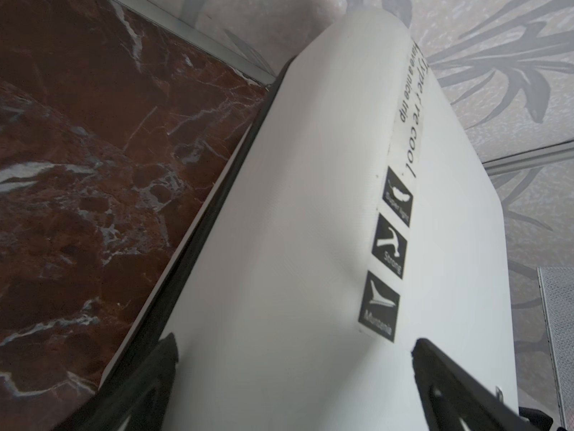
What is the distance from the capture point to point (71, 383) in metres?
0.199

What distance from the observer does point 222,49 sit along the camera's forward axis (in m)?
0.332

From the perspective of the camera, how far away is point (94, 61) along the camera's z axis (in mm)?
234

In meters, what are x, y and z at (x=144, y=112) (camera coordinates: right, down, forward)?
(-0.147, -0.100, 0.255)

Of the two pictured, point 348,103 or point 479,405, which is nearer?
point 479,405

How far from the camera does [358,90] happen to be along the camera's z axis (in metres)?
0.135

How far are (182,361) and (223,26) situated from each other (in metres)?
0.363

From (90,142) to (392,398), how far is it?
287 mm

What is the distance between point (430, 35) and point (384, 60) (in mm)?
257

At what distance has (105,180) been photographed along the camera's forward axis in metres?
0.228

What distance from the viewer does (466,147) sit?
0.219 m

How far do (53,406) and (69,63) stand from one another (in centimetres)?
26.6

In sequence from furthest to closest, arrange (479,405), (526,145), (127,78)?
(526,145)
(127,78)
(479,405)

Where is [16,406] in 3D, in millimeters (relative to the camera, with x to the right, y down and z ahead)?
(-194, 128, 181)

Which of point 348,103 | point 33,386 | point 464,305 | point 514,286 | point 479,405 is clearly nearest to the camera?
point 479,405

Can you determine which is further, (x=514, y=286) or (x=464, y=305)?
(x=514, y=286)

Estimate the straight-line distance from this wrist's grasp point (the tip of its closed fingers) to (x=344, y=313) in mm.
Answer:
25

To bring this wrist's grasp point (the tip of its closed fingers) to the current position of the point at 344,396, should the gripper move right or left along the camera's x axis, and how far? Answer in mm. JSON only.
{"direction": "right", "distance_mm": 18}

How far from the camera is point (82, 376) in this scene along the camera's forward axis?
203 millimetres

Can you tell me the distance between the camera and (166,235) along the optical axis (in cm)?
25.3

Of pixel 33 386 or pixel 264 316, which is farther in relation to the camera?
pixel 33 386

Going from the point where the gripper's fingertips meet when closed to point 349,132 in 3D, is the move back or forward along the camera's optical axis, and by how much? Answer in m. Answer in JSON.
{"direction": "forward", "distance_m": 0.028}

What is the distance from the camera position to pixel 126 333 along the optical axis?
22.3cm

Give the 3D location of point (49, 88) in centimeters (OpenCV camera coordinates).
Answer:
(-20.2, -10.1, 21.2)

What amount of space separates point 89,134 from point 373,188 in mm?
252

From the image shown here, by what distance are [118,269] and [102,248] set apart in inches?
0.87

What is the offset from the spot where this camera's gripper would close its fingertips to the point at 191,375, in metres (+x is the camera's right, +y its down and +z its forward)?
(-0.039, 0.007, 0.001)
